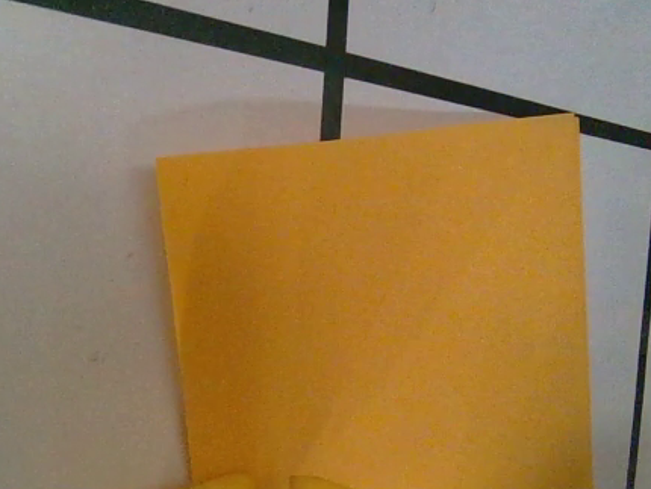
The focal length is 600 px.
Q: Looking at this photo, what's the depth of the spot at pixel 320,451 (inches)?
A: 3.8 inches
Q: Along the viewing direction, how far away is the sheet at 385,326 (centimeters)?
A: 10.4 centimeters
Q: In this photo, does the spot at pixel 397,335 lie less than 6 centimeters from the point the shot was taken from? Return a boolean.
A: False
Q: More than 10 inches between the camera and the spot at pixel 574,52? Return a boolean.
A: False
